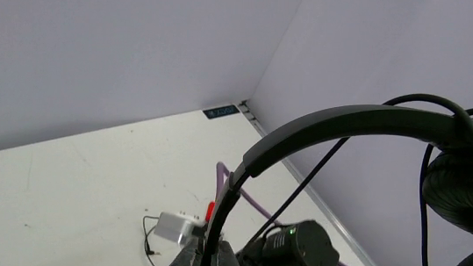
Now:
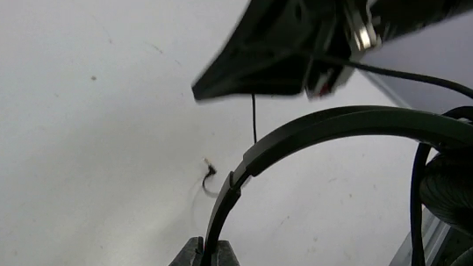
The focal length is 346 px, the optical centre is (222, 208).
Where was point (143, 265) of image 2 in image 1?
out of view
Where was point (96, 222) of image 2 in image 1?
out of view
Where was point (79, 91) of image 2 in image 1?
[134, 216]
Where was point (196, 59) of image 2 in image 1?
hidden
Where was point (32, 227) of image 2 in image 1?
out of view
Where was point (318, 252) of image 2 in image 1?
out of view
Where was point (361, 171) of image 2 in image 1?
out of view
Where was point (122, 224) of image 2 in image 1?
out of view
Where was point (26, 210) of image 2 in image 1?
out of view
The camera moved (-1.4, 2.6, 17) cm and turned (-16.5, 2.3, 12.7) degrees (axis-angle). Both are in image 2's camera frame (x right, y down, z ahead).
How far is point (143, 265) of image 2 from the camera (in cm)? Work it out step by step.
Same point in image 1: out of view, so can't triangulate
Depth ≈ 40.3 cm
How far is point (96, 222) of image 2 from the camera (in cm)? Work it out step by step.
Same point in image 1: out of view, so can't triangulate
Depth ≈ 40.5 cm
